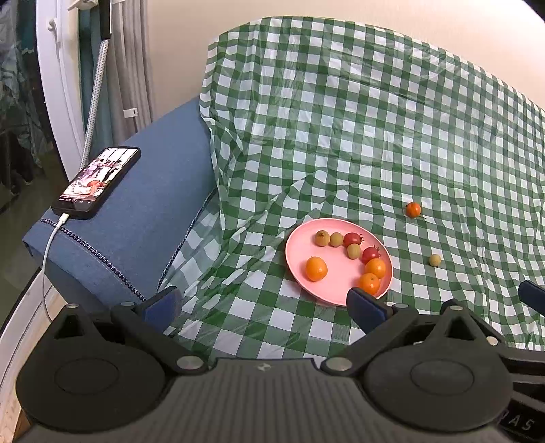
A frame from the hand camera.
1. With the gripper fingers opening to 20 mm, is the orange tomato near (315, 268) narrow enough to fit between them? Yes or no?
No
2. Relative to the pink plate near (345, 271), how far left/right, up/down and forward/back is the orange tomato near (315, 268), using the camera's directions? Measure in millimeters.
left: 60, up: 12, back: 30
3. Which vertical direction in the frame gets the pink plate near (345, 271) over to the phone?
up
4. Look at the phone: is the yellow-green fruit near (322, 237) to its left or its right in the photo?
right
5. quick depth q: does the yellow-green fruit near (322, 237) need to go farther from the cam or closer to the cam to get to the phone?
closer
